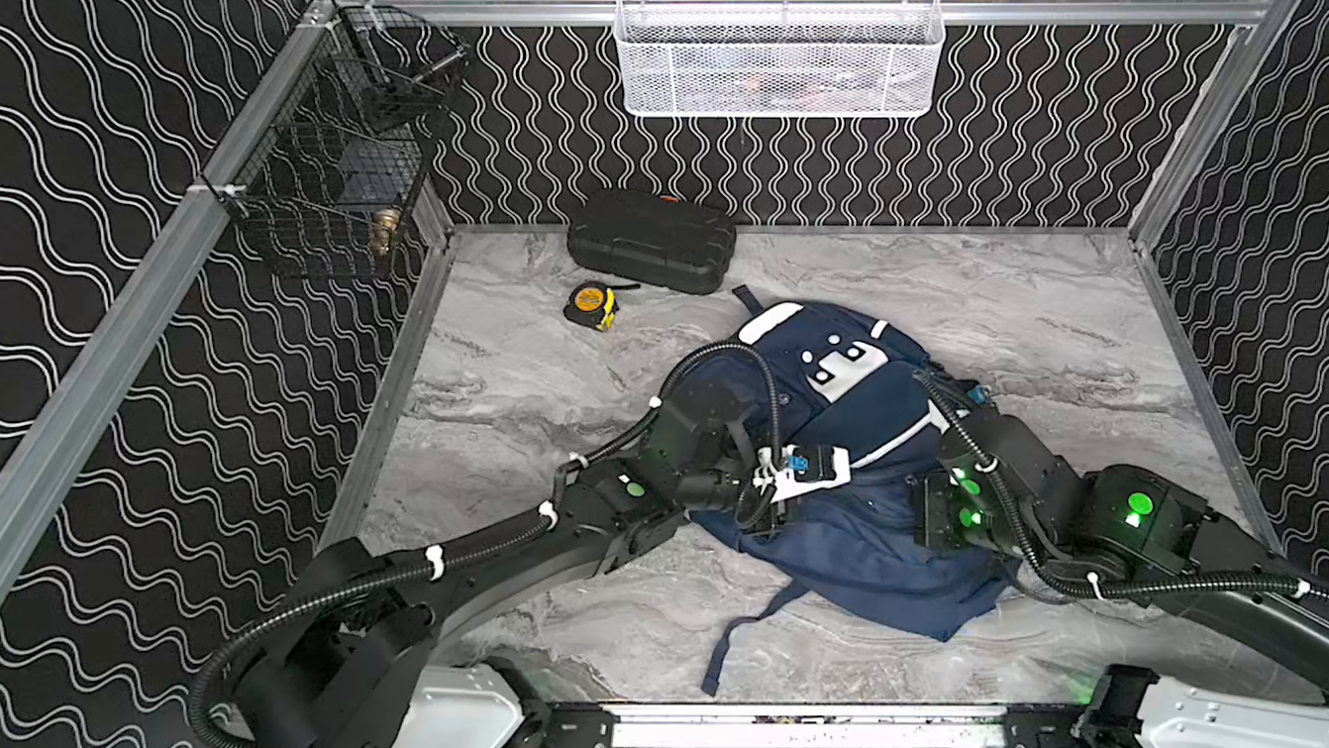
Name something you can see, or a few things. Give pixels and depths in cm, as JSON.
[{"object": "yellow black tape measure", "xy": [595, 305], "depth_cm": 108.9}, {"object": "black zippered case", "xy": [686, 244], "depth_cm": 112.6}]
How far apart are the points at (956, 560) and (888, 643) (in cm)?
14.9
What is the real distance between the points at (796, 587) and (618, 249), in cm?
55.7
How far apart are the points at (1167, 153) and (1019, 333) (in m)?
0.370
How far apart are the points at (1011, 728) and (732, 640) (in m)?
0.306
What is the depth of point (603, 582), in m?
0.871
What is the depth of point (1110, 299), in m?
1.145
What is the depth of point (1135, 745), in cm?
63.6
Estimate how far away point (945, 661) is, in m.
0.816
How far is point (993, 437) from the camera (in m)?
0.534
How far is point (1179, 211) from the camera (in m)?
1.174
